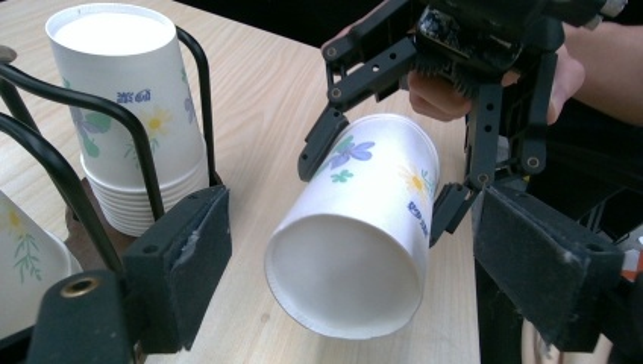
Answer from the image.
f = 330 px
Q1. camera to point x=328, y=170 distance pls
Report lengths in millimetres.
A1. roughly 127 millimetres

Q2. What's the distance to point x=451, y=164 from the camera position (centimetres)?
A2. roughly 37.4 centimetres

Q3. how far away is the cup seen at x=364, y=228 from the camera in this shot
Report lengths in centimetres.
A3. roughly 9.6 centimetres

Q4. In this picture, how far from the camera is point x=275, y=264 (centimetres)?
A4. roughly 11.3 centimetres

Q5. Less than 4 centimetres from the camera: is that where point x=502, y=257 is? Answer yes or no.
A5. no

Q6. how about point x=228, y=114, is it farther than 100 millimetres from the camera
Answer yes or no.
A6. yes

